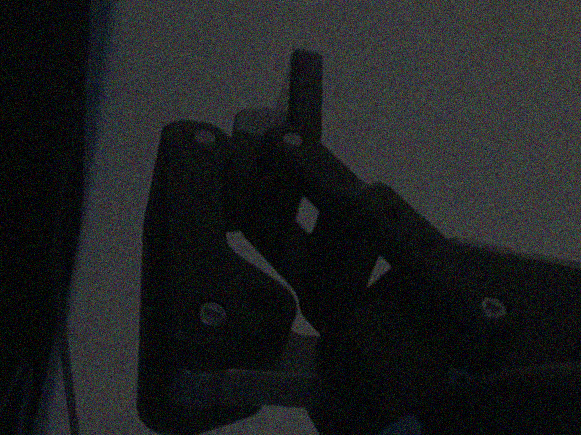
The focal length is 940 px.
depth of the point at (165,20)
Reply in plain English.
19.4 in, roughly.
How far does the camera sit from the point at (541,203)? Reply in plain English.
It's roughly 22.0 in from the lens.
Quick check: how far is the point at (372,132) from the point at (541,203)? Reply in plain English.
Close to 4.5 in.
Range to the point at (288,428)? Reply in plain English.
28.0 in from the camera.
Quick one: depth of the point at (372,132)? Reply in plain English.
20.9 in from the camera.
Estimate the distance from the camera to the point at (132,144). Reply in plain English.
It's roughly 21.4 in from the lens.
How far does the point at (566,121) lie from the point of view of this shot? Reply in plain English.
I'd say 20.5 in.
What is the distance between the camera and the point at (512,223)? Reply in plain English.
The camera is 22.4 in from the point at (512,223).
